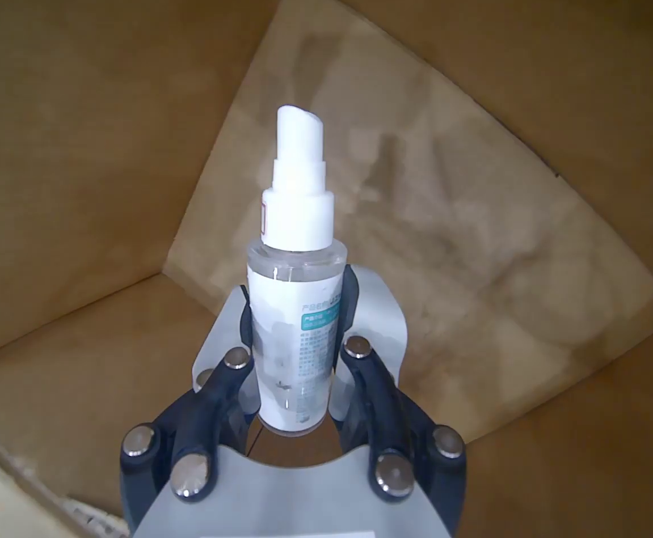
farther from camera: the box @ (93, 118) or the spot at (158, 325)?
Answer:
The spot at (158, 325) is further away.
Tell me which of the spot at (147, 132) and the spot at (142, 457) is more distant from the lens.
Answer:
That's the spot at (147, 132).
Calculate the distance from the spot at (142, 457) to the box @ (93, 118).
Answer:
Roughly 0.122 m in a straight line.
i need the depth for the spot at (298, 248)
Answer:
About 0.095 m.
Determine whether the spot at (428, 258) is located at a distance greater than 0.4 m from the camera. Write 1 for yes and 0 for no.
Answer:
0
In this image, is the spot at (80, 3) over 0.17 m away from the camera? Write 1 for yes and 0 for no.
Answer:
0
